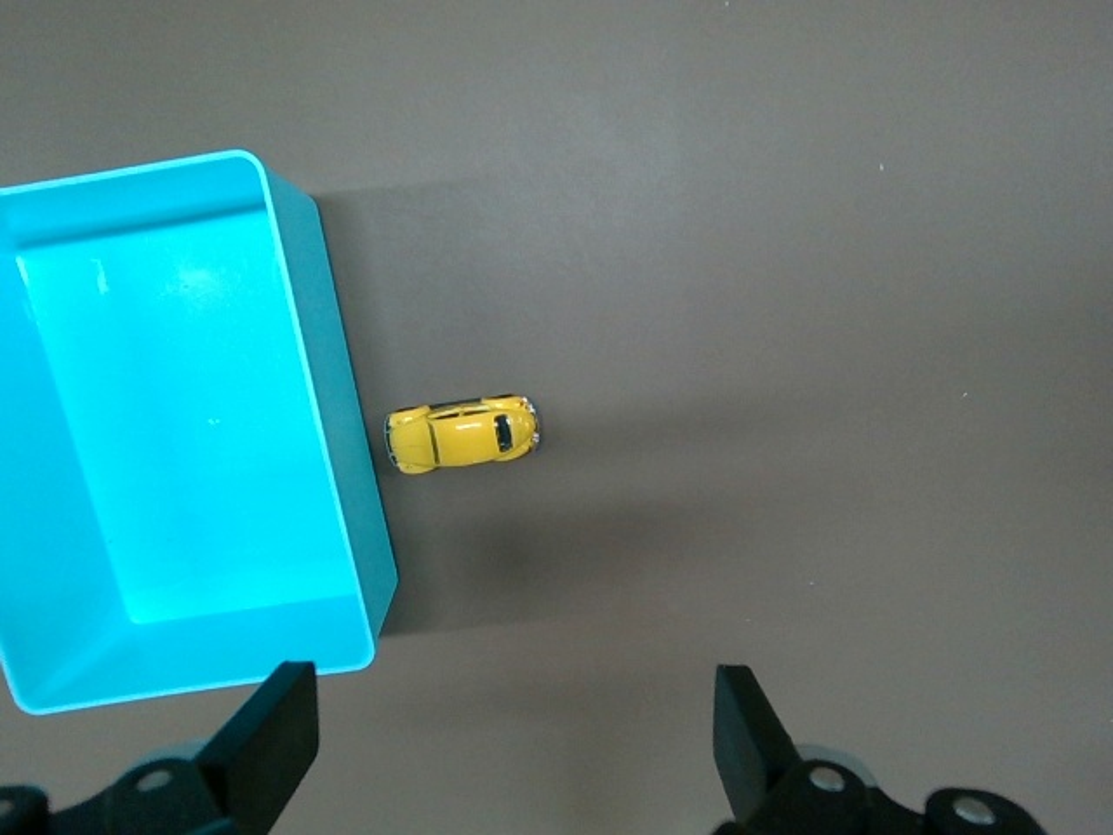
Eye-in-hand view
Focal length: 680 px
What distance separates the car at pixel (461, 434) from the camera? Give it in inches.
18.4 inches

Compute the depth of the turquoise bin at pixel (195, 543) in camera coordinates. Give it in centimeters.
52.0 centimeters

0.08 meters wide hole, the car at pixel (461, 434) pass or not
yes

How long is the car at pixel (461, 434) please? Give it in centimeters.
10.9 centimeters

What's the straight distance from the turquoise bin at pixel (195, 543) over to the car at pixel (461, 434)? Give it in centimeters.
23.8 centimeters

